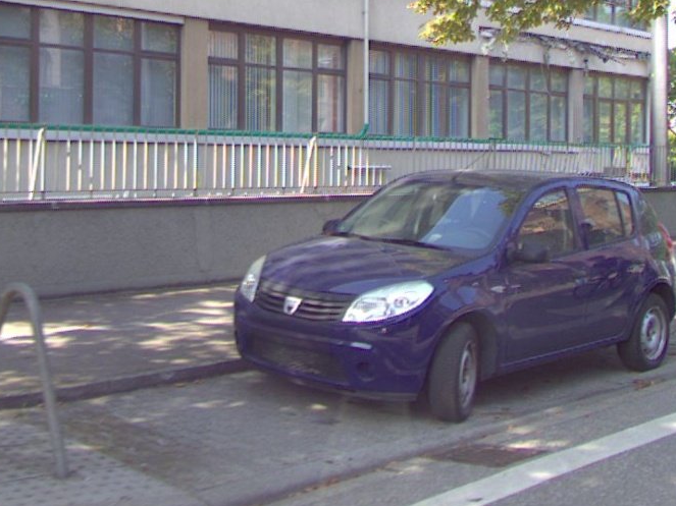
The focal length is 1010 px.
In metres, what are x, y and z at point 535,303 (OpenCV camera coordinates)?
(1.29, 0.32, 7.11)

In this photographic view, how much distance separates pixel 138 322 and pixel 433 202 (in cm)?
267

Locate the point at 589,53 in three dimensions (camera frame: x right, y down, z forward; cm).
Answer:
(844, -657, 3567)

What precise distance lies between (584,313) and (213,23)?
56.8 feet

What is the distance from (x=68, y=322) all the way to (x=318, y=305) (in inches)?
111

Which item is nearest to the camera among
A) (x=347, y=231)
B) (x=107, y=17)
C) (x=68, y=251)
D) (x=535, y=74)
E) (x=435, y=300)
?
(x=435, y=300)

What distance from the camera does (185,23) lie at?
2244 cm

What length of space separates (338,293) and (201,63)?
17227 mm

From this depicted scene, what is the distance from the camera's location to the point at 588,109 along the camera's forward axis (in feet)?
121

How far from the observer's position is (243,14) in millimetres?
23602

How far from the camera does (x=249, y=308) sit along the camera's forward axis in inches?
270

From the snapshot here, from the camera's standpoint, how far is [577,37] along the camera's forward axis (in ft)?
115

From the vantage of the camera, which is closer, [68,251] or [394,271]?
[394,271]

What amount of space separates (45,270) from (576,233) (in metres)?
4.94

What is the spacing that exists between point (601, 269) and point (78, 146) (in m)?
14.7

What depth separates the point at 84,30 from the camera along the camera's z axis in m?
20.6

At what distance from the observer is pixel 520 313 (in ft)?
22.8

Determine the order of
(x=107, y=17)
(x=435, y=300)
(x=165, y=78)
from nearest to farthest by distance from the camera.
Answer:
(x=435, y=300)
(x=107, y=17)
(x=165, y=78)

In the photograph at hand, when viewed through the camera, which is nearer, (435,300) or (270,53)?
(435,300)

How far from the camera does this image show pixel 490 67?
1248 inches

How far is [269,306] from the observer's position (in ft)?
22.0

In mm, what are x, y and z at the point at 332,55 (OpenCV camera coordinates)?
(-188, -5755, 30608)
